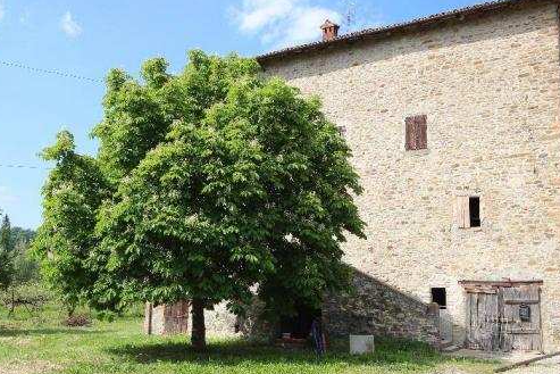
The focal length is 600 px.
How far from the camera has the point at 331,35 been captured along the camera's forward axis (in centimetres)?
2277

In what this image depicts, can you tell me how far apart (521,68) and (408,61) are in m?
3.55

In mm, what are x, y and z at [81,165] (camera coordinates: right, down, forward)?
(-5132, -558, 15235)

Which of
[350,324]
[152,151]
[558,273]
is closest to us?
[152,151]

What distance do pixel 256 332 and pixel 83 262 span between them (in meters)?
7.66

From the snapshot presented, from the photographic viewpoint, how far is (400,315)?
1881 cm

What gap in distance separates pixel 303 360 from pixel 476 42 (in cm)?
1108

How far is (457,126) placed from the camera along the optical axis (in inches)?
741

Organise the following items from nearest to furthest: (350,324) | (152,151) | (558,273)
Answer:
1. (152,151)
2. (558,273)
3. (350,324)

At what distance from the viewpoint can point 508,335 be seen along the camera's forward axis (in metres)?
17.3

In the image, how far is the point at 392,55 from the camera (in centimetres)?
2024

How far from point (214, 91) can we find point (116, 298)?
242 inches

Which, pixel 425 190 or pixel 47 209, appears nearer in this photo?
pixel 47 209

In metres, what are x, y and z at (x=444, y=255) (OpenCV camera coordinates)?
(5.04, 2.09, 18.55)

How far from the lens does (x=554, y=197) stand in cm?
1703

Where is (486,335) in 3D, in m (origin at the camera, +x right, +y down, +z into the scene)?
(6.00, 4.33, 17.61)

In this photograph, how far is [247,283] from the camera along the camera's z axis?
15.0m

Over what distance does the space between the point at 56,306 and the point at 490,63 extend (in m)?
33.5

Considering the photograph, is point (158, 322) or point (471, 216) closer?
point (471, 216)

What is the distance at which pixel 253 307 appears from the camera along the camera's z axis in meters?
20.4

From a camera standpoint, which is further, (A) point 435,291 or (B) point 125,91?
(A) point 435,291

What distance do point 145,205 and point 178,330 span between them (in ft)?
33.2

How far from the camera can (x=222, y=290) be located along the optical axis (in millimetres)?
14087
